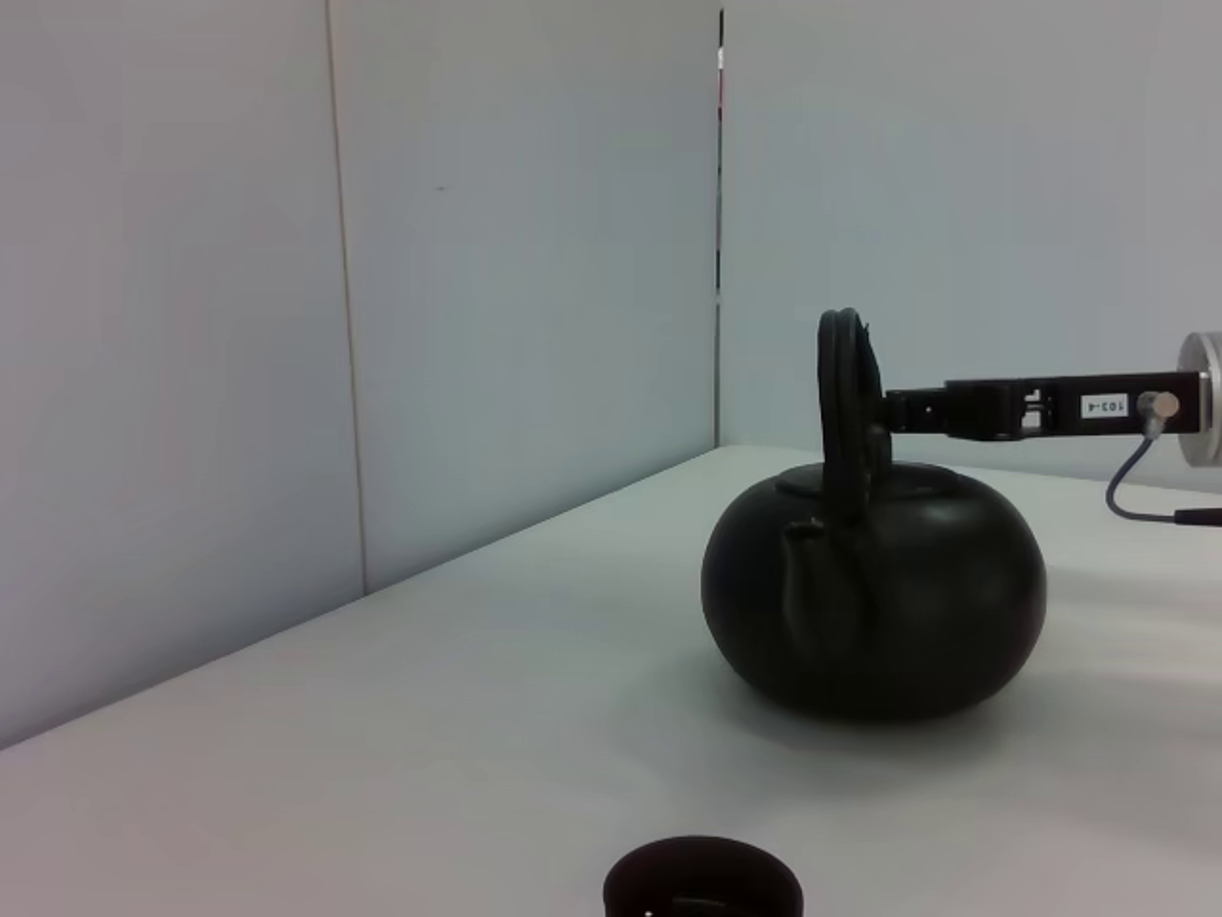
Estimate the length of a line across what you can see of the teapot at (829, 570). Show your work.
Physical size ~ 11.6 cm
Edges: (724, 658), (950, 471)
Apparent size = sqrt((950 - 724)**2 + (658 - 471)**2) = 293 px
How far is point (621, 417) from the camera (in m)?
0.843
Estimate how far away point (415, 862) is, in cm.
37.6
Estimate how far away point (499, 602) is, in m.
0.614
